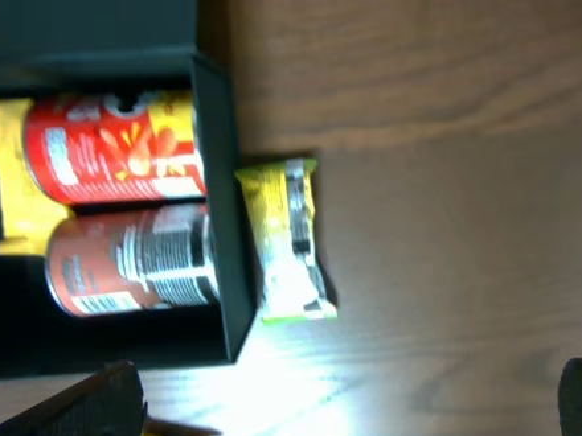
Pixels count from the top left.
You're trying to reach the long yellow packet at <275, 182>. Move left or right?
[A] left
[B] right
A

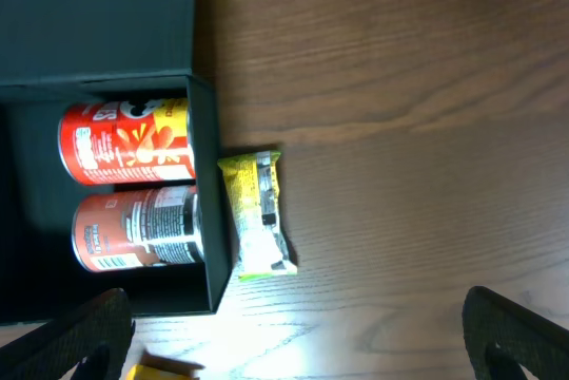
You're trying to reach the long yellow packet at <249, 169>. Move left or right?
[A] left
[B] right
A

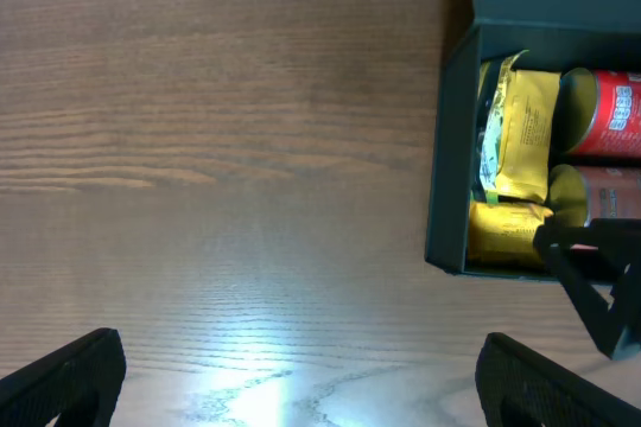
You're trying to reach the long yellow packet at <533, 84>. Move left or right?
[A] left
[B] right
B

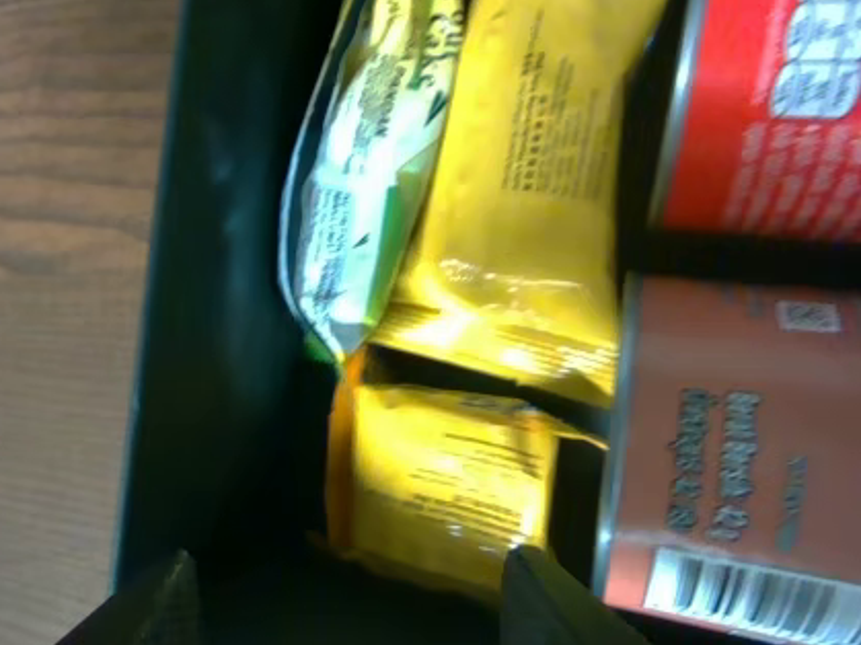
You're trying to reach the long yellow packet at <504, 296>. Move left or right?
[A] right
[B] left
A

